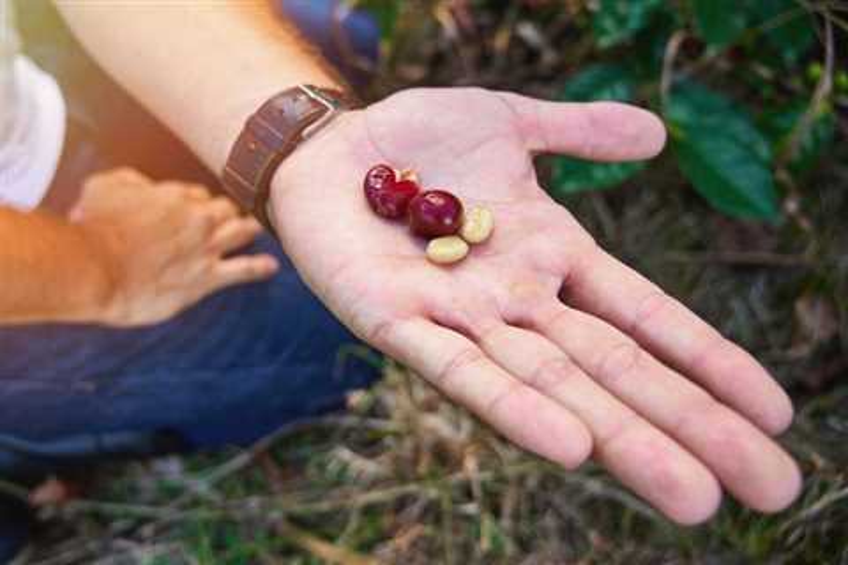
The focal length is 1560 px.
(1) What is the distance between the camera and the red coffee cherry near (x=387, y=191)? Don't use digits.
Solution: nineteen inches
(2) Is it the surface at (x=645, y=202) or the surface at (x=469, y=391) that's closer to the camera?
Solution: the surface at (x=469, y=391)
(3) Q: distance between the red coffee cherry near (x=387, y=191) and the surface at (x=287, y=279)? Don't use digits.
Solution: six inches
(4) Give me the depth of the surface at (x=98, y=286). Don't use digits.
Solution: twenty-three inches
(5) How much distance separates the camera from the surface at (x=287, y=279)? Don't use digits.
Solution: twenty-four inches
